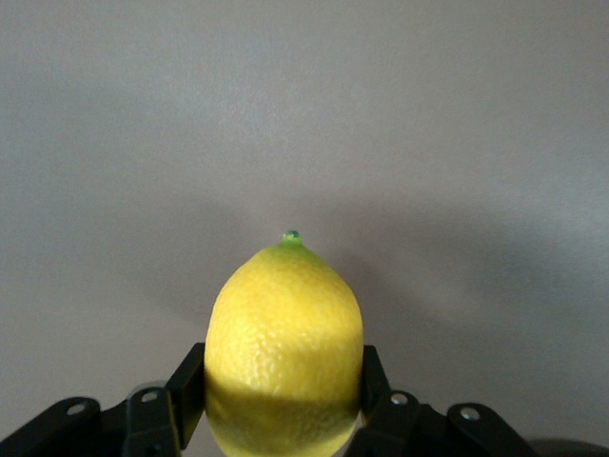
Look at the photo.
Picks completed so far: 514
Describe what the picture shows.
A yellow lemon with a green stem end sits between two black gripper fingers against a plain grey background.
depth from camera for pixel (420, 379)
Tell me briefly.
Somewhere near 248 millimeters.
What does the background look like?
It is a plain, smooth grey surface with some soft shadows.
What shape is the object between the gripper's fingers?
Oval, narrowing at the top
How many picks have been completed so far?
514 picks have been completed so far.
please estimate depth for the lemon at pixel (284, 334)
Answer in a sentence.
I'd estimate 116 millimeters.
